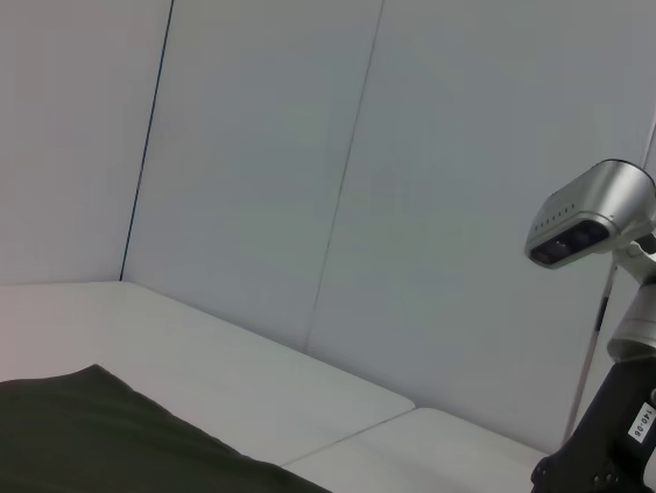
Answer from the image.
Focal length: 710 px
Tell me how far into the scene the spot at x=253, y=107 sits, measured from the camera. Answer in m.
1.075
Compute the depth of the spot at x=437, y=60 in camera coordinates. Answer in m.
0.931
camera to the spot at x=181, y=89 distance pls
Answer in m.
1.142
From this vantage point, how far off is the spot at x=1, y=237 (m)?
0.990
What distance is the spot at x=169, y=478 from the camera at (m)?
0.579
